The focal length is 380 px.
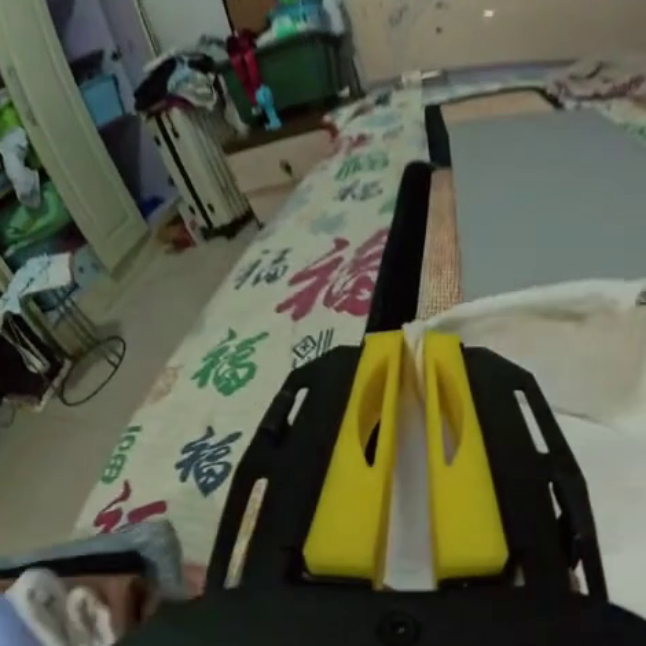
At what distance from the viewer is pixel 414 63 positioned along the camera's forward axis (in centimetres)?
242.0

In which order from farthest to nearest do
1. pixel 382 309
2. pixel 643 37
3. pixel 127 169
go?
pixel 127 169 → pixel 643 37 → pixel 382 309

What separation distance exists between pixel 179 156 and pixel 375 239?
2.438 meters

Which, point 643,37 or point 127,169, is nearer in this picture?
point 643,37

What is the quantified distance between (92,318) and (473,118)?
3116 millimetres

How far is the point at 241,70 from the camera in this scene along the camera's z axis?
2309mm

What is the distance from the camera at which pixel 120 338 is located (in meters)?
2.665

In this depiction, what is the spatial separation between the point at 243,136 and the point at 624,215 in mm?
2466

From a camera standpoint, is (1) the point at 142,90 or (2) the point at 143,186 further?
(2) the point at 143,186

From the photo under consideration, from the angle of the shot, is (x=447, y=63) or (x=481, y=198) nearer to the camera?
(x=481, y=198)

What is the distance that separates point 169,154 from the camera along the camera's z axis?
277.3cm

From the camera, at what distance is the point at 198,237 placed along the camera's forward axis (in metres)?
3.267

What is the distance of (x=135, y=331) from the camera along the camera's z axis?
2637 millimetres

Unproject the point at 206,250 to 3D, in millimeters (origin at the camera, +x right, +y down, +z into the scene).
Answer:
(-967, -582, 3121)

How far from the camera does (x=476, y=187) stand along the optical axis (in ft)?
3.223

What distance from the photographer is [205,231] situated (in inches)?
126.48

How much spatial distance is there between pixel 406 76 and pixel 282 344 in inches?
97.88

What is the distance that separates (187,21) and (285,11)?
114.7 cm

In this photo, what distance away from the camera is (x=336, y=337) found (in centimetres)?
69.6

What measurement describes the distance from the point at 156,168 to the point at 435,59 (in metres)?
2.778

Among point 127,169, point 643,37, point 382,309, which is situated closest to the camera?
point 382,309

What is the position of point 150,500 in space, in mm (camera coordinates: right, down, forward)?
(-301, 289, 586)

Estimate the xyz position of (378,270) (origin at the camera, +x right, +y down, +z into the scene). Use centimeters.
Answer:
(11.1, -10.8, 77.5)
